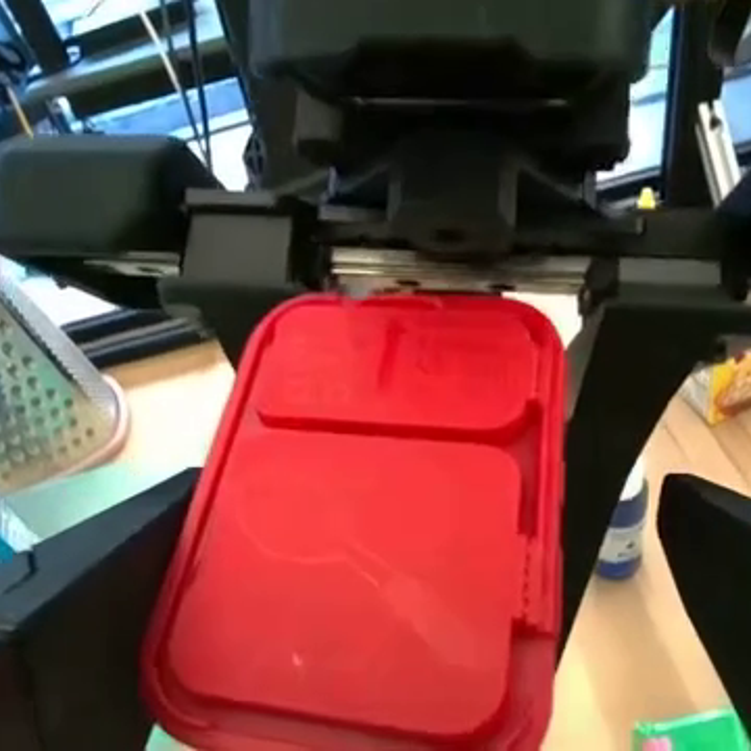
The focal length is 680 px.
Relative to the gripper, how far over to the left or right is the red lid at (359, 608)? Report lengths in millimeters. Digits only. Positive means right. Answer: -12
